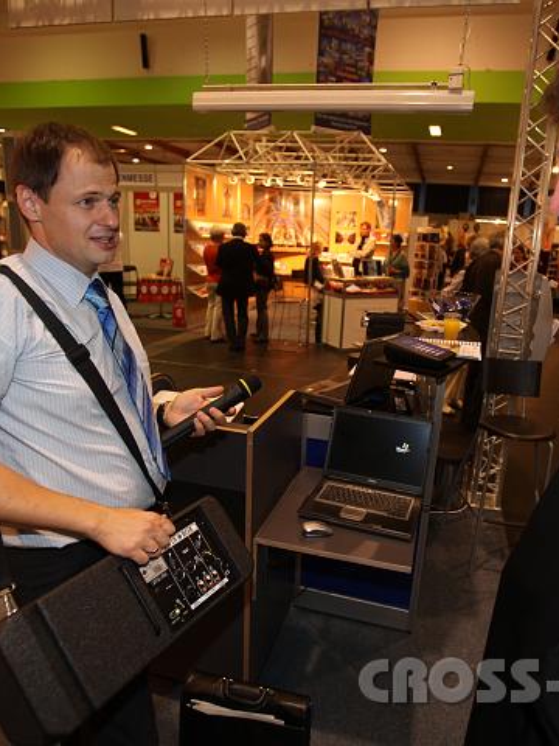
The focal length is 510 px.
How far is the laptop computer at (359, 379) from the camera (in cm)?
214.5
